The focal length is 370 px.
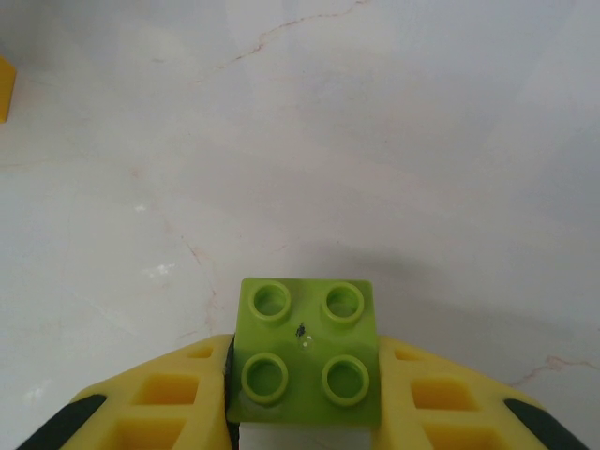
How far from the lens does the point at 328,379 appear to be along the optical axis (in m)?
0.072

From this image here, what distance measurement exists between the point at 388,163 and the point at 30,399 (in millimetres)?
146

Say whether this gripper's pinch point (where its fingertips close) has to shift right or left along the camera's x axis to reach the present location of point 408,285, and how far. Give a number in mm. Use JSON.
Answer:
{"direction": "right", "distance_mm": 34}

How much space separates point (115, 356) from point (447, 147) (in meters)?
0.137

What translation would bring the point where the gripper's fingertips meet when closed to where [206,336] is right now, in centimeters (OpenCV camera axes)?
(-3.1, 0.3, 2.6)

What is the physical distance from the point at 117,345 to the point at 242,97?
10.6 centimetres

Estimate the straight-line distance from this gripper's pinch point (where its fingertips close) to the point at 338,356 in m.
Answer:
0.021

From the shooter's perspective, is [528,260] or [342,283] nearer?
[342,283]

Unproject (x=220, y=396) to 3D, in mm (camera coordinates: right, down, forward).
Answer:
(-14, 31, 66)

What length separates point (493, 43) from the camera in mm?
151

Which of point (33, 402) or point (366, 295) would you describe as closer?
point (366, 295)

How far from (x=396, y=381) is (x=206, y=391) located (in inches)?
1.39

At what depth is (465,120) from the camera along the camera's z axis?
0.140m

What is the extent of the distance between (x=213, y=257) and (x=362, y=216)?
2.15 inches

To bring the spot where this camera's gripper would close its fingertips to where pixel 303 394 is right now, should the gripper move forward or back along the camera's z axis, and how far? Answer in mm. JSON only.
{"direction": "back", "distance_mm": 20}

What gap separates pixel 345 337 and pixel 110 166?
12.2cm

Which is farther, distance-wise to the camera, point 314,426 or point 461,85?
point 461,85

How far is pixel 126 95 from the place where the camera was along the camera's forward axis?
0.162 m

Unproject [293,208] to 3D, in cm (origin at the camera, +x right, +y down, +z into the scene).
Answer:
(-0.2, -0.6, 13.4)

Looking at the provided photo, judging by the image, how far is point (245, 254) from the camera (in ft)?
0.424

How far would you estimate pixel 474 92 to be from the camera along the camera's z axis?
0.144m

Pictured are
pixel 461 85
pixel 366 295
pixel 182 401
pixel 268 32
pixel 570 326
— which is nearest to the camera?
pixel 182 401

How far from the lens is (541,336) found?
0.360 feet

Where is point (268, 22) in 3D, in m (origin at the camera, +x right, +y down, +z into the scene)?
(-0.014, -0.093, 0.169)

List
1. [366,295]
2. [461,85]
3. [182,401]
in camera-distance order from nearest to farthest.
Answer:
[182,401], [366,295], [461,85]

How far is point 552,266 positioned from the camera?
0.117 m

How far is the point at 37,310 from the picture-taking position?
13.0cm
